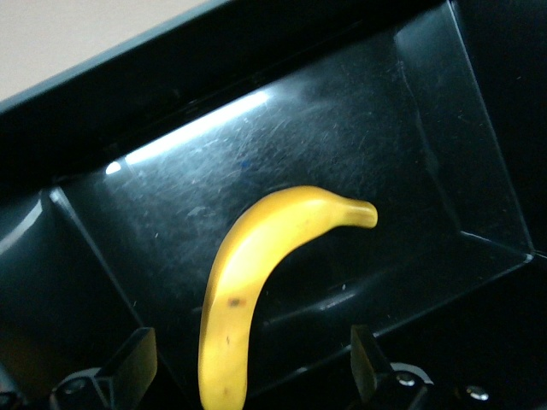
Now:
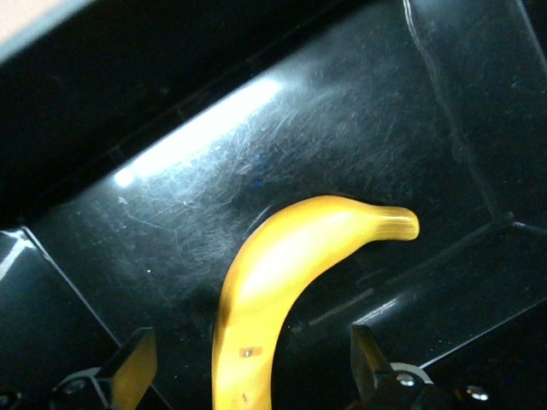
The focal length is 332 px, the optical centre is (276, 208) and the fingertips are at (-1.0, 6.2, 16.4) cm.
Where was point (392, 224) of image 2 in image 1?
[357, 213]
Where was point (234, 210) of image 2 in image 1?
[233, 191]
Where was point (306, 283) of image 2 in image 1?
[284, 253]
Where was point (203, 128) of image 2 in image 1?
[215, 123]
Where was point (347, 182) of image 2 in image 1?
[325, 178]
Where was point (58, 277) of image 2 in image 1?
[79, 234]
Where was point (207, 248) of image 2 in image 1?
[207, 220]
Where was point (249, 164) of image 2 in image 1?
[249, 155]
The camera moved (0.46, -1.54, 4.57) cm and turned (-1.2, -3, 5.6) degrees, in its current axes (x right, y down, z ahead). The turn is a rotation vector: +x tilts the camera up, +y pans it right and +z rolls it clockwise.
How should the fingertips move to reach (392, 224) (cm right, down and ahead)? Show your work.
Match in image 1: (357, 213)
Lens distortion: small
With the camera's turn undone = (357, 213) rotated by (1.2, 3, -5.6) degrees = (375, 197)
Parallax in y = 197 - 224 = -27 px
Pixels from centre = 197 - 208 = -11 px
Depth = (focal length × move down - pixels from centre × move ahead) / parallax = (332 × (-1.54) - (-11) × 4.57) / (-27) = (-511.28 - (-50.27)) / (-27) = -461.01 / (-27) = 17.1 cm
Right of the camera = (x - centre x) × depth / focal length = (392 - 276) × 17.1 / 332 = 6.0 cm
Down from the camera = (y - centre y) × depth / focal length = (224 - 208) × 17.1 / 332 = 0.8 cm
Offset = (right, down, depth) - fingertips = (6.0, 0.8, 17.1) - (-1.0, 6.2, 16.4) = (7.0, -5.4, 0.7) cm
Between the fingers? no
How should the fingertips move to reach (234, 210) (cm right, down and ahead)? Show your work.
Match in image 1: (233, 191)
Lens distortion: small
With the camera's turn undone = (233, 191) rotated by (1.2, 3, -5.6) degrees = (249, 188)
Parallax in y = 188 - 210 = -22 px
Pixels from centre = 188 - 208 = -20 px
Depth = (focal length × move down - pixels from centre × move ahead) / parallax = (332 × (-1.54) - (-20) × 4.57) / (-22) = (-511.28 - (-91.4)) / (-22) = -419.88 / (-22) = 19.1 cm
Right of the camera = (x - centre x) × depth / focal length = (234 - 276) × 19.1 / 332 = -2.4 cm
Down from the camera = (y - centre y) × depth / focal length = (210 - 208) × 19.1 / 332 = 0.1 cm
Offset = (right, down, depth) - fingertips = (-2.4, 0.1, 19.1) - (-1.0, 6.2, 16.4) = (-1.4, -6.1, 2.7) cm
Between the fingers? no
